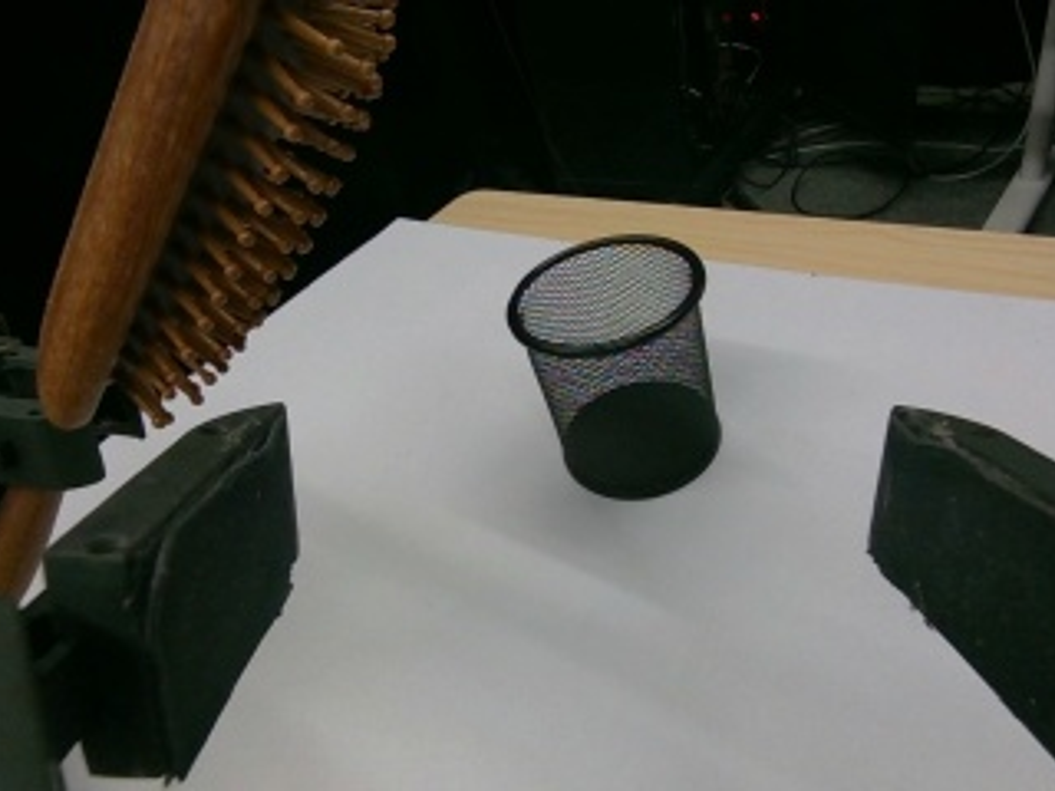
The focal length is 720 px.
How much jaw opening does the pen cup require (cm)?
7.7

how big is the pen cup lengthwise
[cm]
12.9

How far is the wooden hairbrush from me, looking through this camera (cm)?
14.3

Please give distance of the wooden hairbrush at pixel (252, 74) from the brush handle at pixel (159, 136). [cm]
2.2

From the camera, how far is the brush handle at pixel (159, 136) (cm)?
13.9

